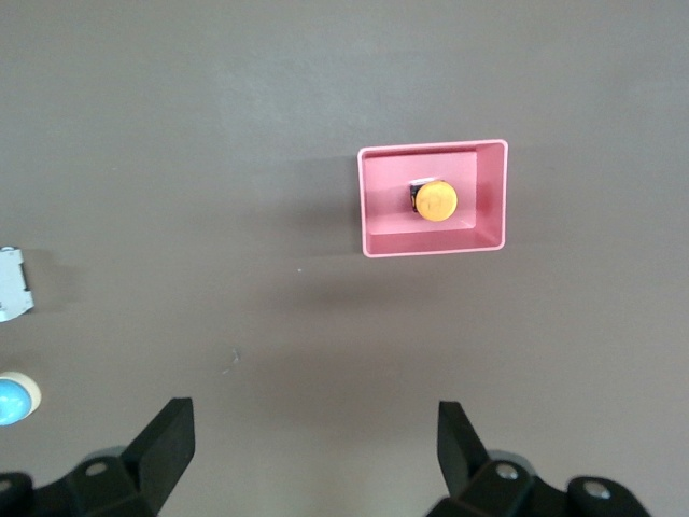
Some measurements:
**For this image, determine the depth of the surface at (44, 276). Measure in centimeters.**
I'd say 49.8 centimeters.

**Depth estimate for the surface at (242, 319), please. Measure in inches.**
20.3 inches or so.

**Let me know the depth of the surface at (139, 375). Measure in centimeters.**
Estimated at 53.4 centimeters.

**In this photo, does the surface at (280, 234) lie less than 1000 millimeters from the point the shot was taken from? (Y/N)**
Y.

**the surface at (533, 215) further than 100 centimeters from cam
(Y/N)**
N.

